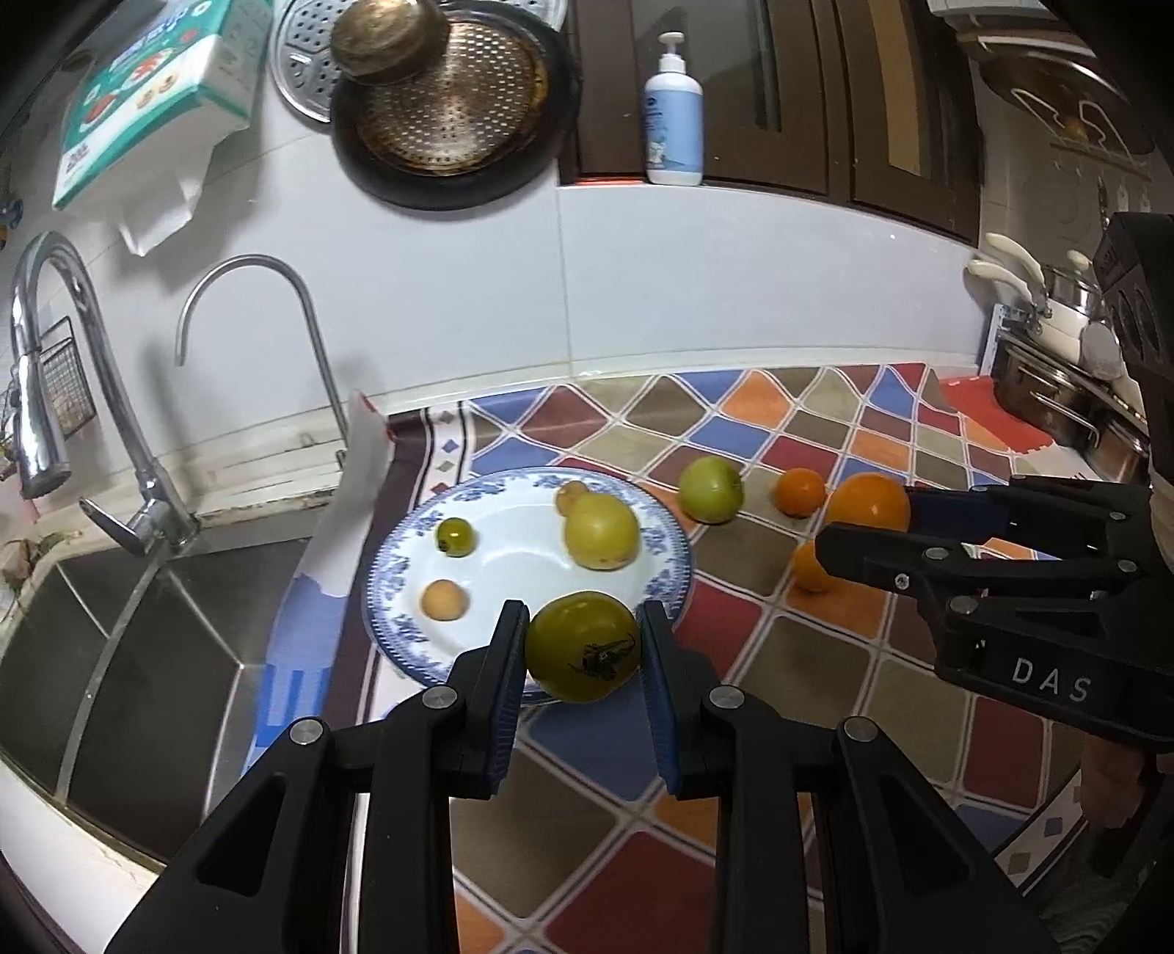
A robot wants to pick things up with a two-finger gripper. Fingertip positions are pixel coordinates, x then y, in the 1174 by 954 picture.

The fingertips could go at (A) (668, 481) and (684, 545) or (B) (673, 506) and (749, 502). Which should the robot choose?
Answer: B

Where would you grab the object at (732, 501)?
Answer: [[663, 516], [757, 492]]

